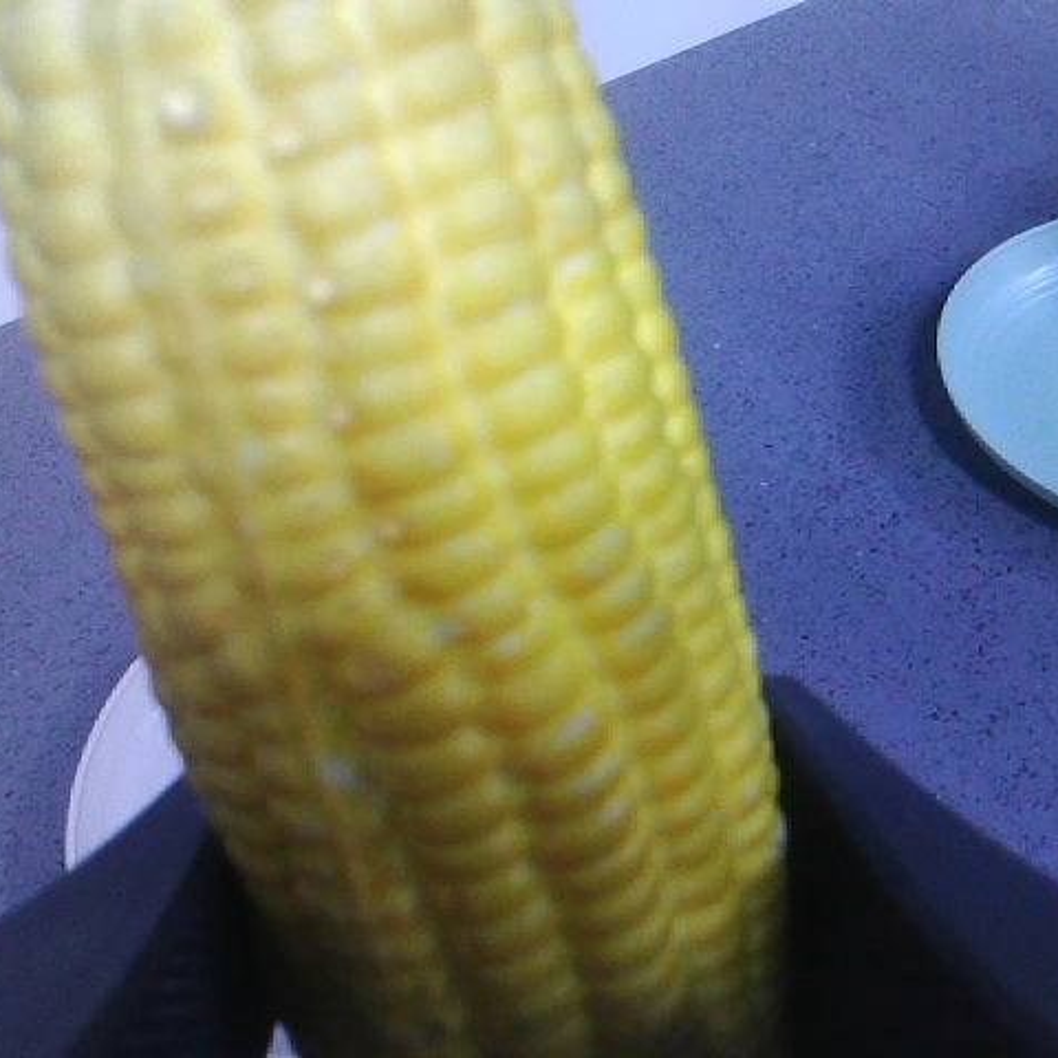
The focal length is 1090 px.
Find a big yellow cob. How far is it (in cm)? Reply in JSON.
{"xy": [344, 309], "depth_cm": 6.9}
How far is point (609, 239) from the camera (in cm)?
7.8
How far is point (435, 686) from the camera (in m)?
0.076
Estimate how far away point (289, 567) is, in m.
0.073
